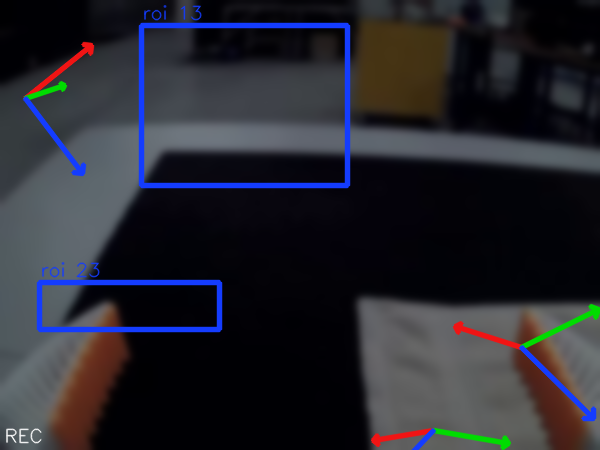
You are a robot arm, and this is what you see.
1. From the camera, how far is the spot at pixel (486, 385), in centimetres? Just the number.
39.0
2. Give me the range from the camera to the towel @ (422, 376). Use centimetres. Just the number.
40.1
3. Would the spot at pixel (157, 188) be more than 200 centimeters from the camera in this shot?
Nope.
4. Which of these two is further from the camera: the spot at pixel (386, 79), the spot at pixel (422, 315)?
spot at pixel (386, 79)
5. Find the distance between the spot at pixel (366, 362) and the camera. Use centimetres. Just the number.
41.6
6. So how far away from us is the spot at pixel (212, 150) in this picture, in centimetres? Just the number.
89.2
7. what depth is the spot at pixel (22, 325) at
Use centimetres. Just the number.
42.2
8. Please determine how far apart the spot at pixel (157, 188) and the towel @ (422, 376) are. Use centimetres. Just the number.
48.5
